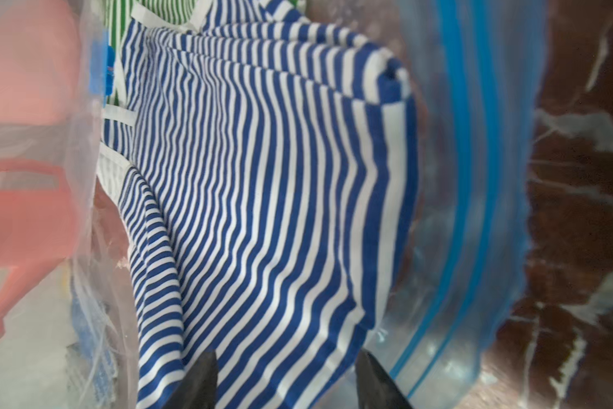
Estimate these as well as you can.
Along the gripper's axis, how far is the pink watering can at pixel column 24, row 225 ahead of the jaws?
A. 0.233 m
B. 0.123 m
A
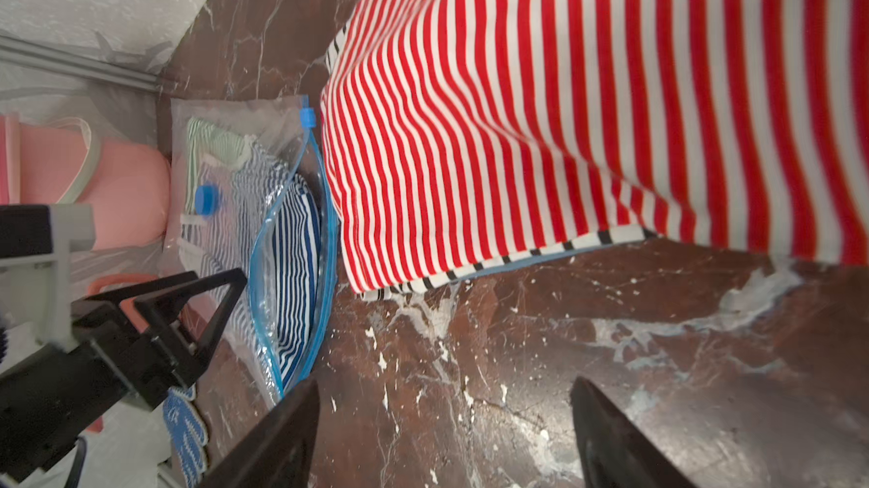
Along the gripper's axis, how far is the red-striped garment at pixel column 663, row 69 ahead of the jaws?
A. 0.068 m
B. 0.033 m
A
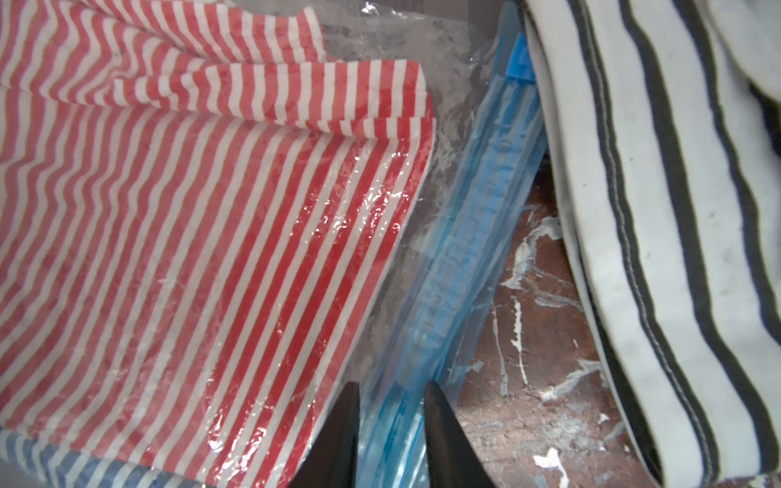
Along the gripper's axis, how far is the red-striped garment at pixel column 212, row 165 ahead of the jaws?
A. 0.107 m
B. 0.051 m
B
